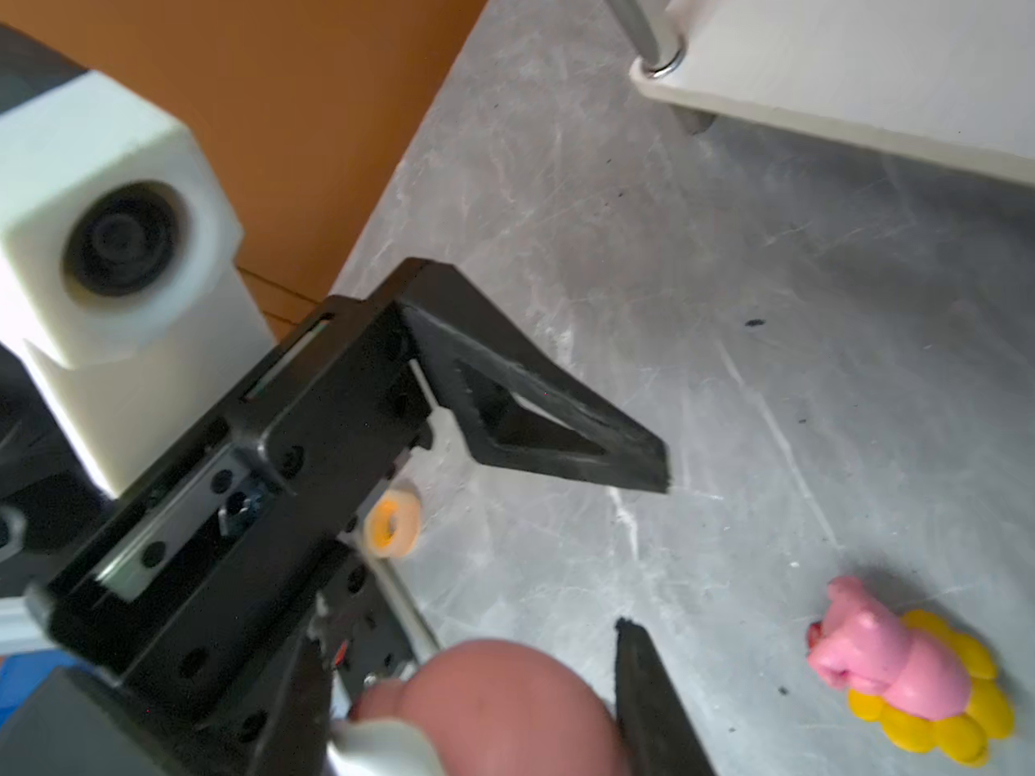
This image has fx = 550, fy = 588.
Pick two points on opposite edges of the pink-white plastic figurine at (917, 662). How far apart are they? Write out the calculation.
Physical span ≈ 5.3 cm
Edges: (881, 722), (943, 620)
Span in the image = √((943 - 881)² + (722 - 620)²) = 119 px
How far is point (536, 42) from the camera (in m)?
0.549
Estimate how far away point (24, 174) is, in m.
0.079
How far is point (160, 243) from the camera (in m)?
0.100
